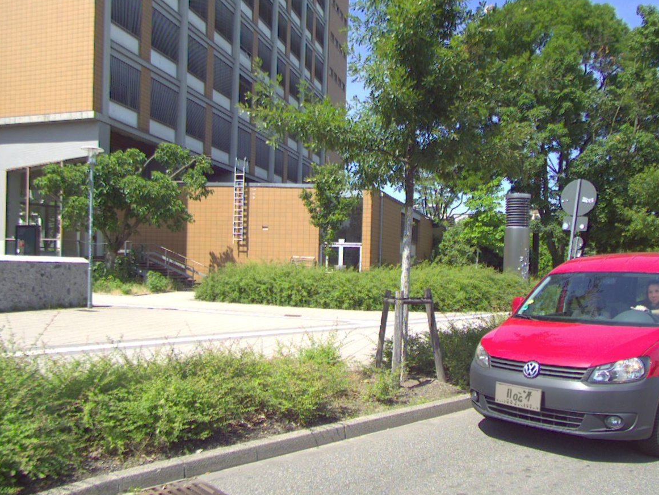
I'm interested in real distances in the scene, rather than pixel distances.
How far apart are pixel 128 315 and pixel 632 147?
33.6 meters

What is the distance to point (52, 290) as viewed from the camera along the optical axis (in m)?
14.3

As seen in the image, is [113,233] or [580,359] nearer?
[580,359]

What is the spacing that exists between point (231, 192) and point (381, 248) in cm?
792

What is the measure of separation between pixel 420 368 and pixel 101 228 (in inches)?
789

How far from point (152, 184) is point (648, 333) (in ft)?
69.2

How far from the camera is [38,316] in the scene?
39.9 ft

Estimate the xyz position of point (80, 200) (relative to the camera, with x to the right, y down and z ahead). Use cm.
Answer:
(-1021, -184, 2272)

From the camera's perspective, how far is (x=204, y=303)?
1852cm

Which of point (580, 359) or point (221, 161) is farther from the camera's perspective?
point (221, 161)

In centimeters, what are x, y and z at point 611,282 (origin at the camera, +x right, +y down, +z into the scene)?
(364, 44, 746)

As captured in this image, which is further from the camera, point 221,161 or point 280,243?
point 221,161

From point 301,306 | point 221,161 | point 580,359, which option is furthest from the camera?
point 221,161

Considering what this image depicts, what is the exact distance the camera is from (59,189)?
74.5 feet

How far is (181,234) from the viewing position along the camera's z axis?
2843cm

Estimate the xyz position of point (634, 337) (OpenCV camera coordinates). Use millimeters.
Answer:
(2618, 747, 4956)

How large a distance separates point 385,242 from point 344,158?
2196 cm

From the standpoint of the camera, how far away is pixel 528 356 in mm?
5076

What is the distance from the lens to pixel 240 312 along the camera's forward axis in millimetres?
15820

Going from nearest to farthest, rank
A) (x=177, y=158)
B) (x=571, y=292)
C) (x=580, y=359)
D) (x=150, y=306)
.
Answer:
(x=580, y=359) → (x=571, y=292) → (x=150, y=306) → (x=177, y=158)

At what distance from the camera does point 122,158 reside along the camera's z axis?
24.4m

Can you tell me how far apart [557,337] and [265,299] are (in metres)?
14.9

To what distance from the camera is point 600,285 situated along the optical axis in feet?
22.4
